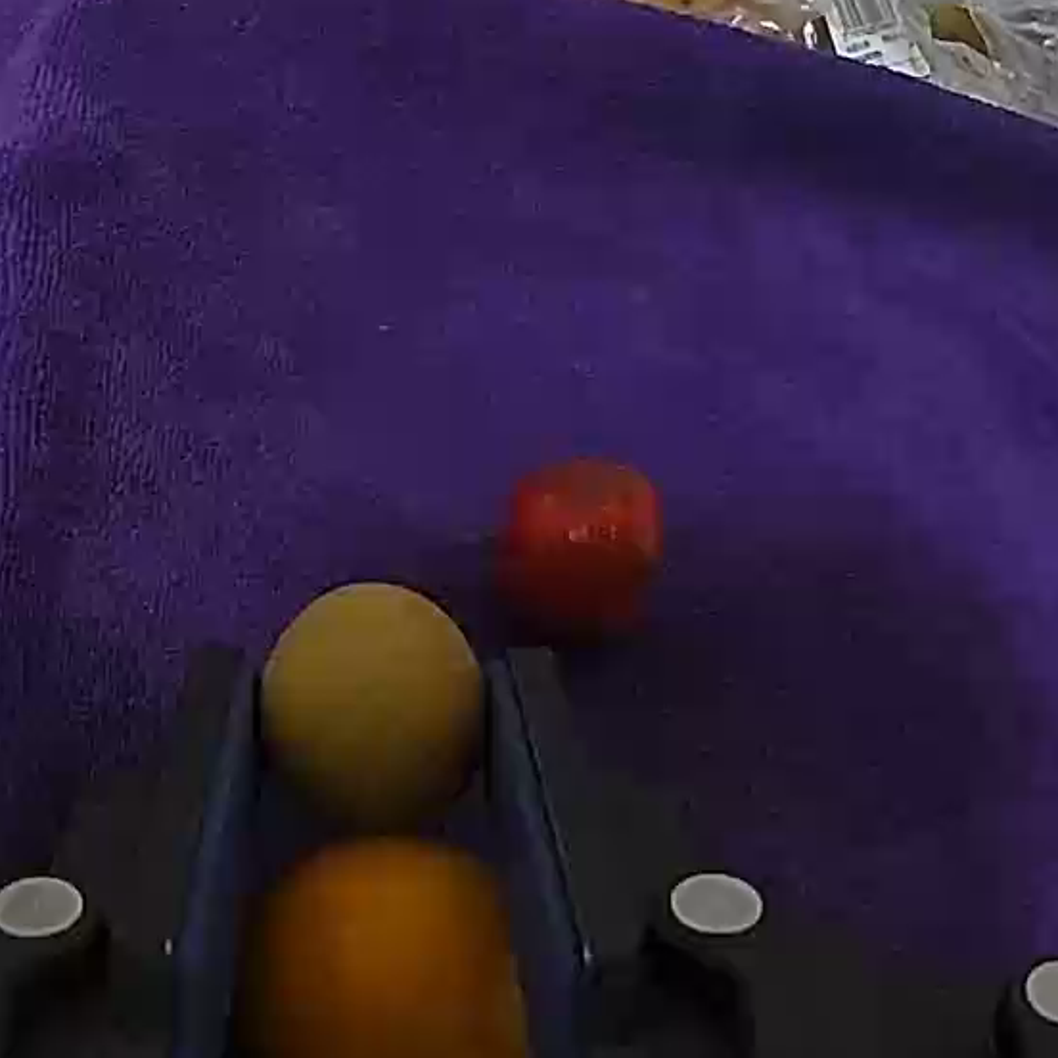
Would taping a card over the left half of the image leave the purple towel at pixel (771, 299) mostly uncovered?
yes

If the image is cropped to the columns between its right edge and the small red fruit at pixel (579, 549)'s center, is the orange at pixel (378, 989)'s center inside the crop?
no

In the camera's view, should the gripper head left or right to get from the small red fruit at pixel (579, 549) to the orange at pixel (378, 989)?
left

Which side of the purple towel at pixel (771, 299) would you tap to send it away from the middle of the picture, left or right?
left

